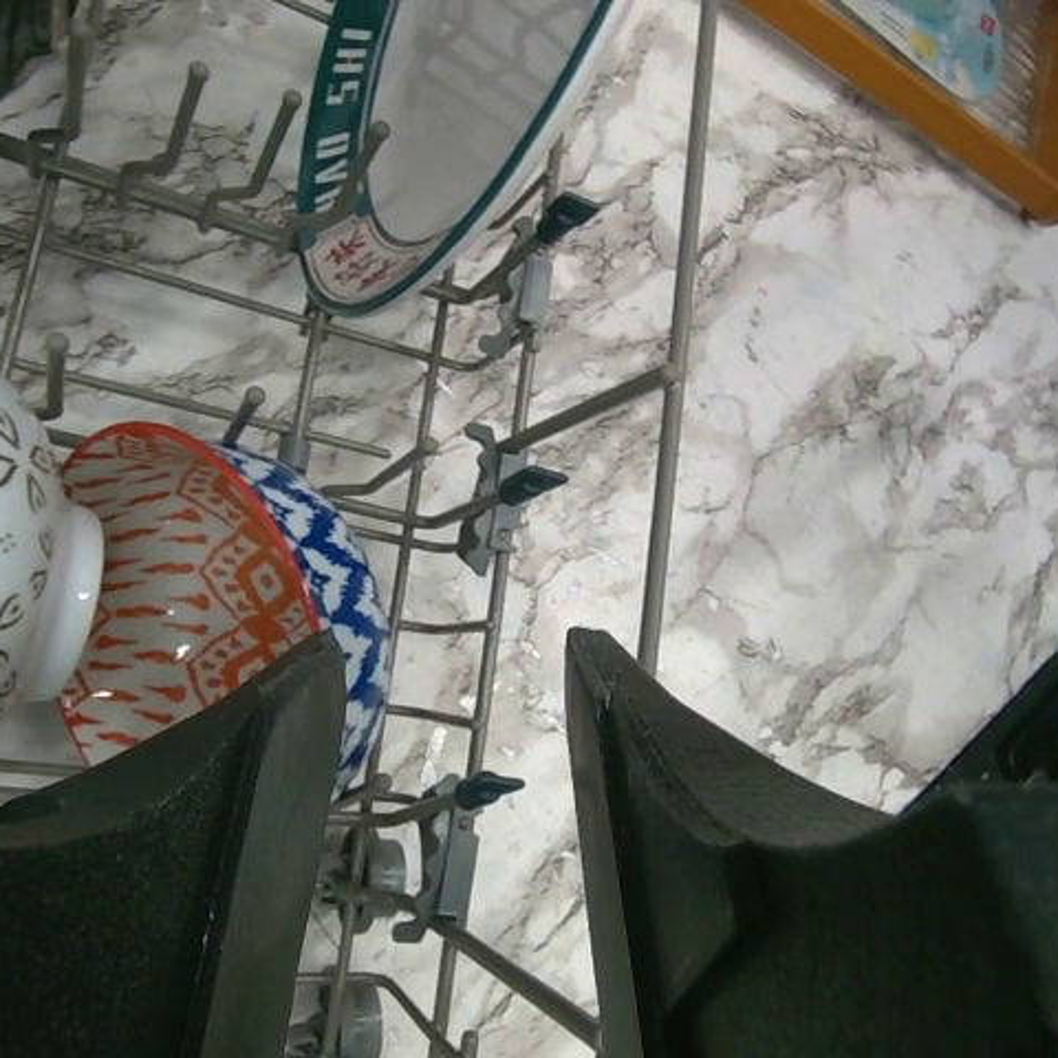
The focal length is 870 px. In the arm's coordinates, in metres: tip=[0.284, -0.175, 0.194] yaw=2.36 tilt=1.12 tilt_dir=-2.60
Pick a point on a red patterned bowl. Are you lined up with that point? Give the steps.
Red patterned bowl: at (186, 585)
Where the gripper would land if lowered straight down: (245, 677)
Gap right in the image ~ -0.029 m
Gap up in the image ~ 0.023 m
Image right, in the arm's axes = (cos(yaw), sin(yaw)) = (cos(2.36), sin(2.36)) = (-0.710, 0.704)
Image up, in the arm's axes = (-sin(yaw), cos(yaw)) = (-0.704, -0.710)
Move = gap right * image right + gap up * image up = -0.029 * (-0.710, 0.704) + 0.023 * (-0.704, -0.710) = (0.004, -0.037) m
New position = tip + move = (0.284, -0.175) + (0.004, -0.037) = (0.288, -0.212) m
Distance to move = sqrt(0.004**2 + (-0.037)**2) = 0.037 m
Lined up (within 0.02 m)? 0.037 >= 0.02, so no
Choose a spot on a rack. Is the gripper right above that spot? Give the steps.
Rack: at (366, 882)
Where the gripper would land if lowered straight down: (245, 677)
Gap right in the image ~ 0.036 m
Gap up in the image ~ -0.067 m
Image right, in the arm's axes = (cos(yaw), sin(yaw)) = (cos(2.36), sin(2.36)) = (-0.710, 0.704)
Image up, in the arm's axes = (-sin(yaw), cos(yaw)) = (-0.704, -0.710)
Move = gap right * image right + gap up * image up = 0.036 * (-0.710, 0.704) + (-0.067) * (-0.704, -0.710) = (0.022, 0.073) m
New position = tip + move = (0.284, -0.175) + (0.022, 0.073) = (0.306, -0.102) m
Distance to move = sqrt(0.022**2 + 0.073**2) = 0.076 m
Lined up (within 0.02 m)? 0.076 >= 0.02, so no
